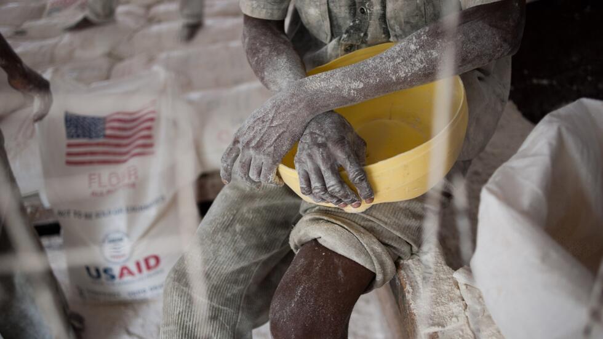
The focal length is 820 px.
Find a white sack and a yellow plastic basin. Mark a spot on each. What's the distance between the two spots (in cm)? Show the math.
White sack: pixel (120, 182), depth ~ 220.8 cm
Yellow plastic basin: pixel (400, 135), depth ~ 170.6 cm
Difference in the image plane ~ 70.2 cm
Depth difference = 220.8 - 170.6 = 50.2 cm
Straight-line distance = sqrt(difference in the image plane**2 + depth difference**2) = sqrt(70.2**2 + 50.2**2) = 86.3 cm
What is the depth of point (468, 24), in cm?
150.6
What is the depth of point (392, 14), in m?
1.664
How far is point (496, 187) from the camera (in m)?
1.327
